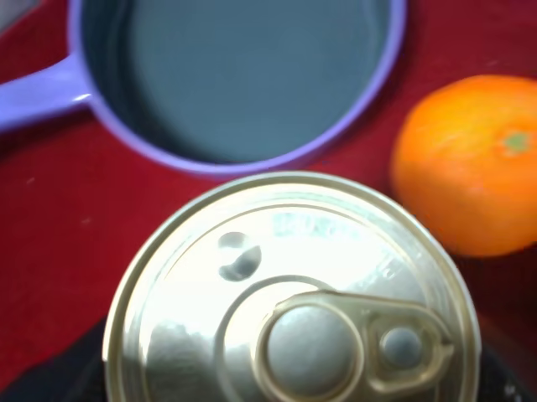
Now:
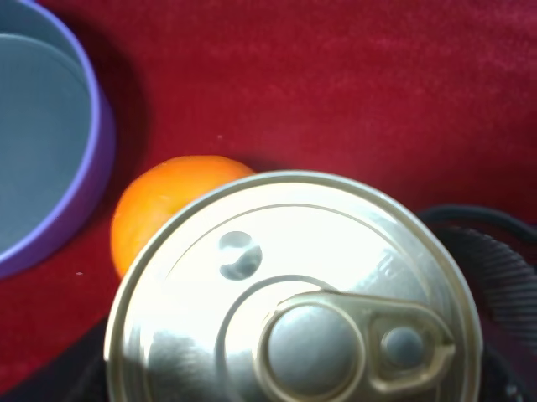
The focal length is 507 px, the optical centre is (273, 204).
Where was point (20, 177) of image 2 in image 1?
[279, 81]
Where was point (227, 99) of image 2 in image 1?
[505, 23]
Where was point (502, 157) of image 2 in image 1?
out of view
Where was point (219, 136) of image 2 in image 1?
[491, 63]
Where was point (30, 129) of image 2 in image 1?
[292, 31]
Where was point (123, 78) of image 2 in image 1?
out of view
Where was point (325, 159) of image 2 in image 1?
out of view
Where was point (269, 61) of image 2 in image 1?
out of view
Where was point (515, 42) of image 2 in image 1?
out of view
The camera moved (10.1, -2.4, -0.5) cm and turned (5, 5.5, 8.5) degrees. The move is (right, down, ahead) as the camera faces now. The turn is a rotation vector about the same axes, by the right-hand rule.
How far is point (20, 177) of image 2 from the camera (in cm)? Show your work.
Same point in image 1: (279, 81)
Lens distortion: small
With the camera's turn undone = (279, 81) rotated by (-5, -5.5, -8.5) degrees = (216, 130)
Parallax in x = 216 - 20 = 196 px
Pixels from centre = 216 - 273 = -57 px
Depth = (focal length * move right - pixels from centre * move ahead) / parallax = (507 * 10.1 - (-57) * (-0.5)) / 196 = (5120.7 - 28.5) / 196 = 5092.2 / 196 = 26.0 cm
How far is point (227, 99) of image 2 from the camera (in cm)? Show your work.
Same point in image 1: (505, 23)
Lens distortion: small
With the camera's turn undone = (505, 23) rotated by (-5, -5.5, -8.5) degrees = (419, 50)
Parallax in x = 419 - 227 = 192 px
Pixels from centre = 419 - 273 = 146 px
Depth = (focal length * move right - pixels from centre * move ahead) / parallax = (507 * 10.1 - 146 * (-0.5)) / 192 = (5120.7 - (-73)) / 192 = 5193.7 / 192 = 27.1 cm
